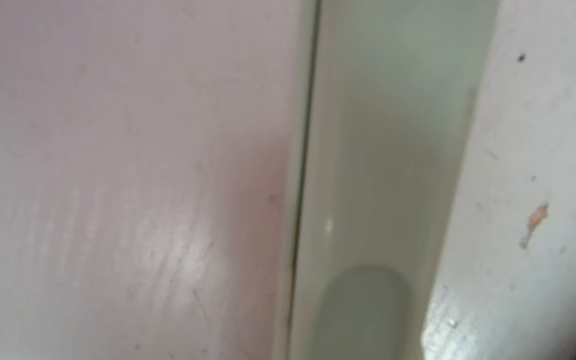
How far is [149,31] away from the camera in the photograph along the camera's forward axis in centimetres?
7.5

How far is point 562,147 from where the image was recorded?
0.076 m

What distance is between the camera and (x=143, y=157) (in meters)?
0.081

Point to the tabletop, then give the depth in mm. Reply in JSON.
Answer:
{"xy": [20, 174], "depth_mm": 82}

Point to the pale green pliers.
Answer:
[365, 145]

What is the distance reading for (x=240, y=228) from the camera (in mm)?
84

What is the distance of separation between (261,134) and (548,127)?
6.1cm

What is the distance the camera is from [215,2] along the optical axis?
73 mm

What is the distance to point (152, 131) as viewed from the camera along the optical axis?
79mm

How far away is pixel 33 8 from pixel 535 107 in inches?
3.97

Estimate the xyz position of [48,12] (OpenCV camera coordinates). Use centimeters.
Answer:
(-4.5, -2.9, 7.5)

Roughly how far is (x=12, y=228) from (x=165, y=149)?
39 millimetres

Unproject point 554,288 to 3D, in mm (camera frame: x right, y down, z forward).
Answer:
(67, 25, 84)

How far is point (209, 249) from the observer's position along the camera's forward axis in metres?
0.085

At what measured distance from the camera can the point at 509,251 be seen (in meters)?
0.082
